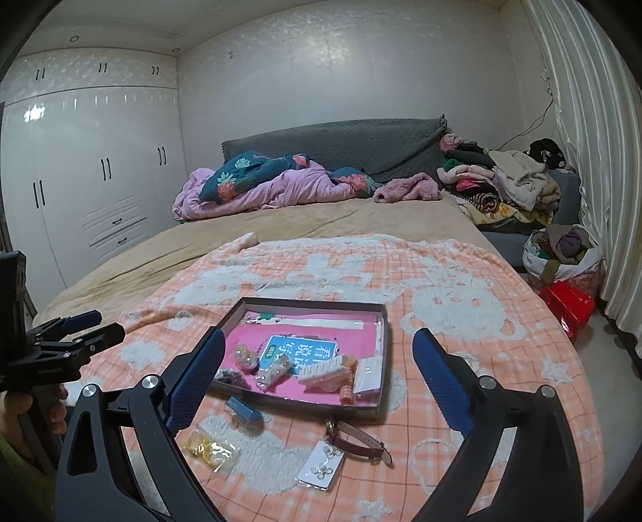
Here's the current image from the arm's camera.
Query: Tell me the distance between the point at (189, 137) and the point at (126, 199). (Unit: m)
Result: 1.14m
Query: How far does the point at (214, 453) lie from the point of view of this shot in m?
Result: 0.23m
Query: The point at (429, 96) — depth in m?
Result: 1.67m
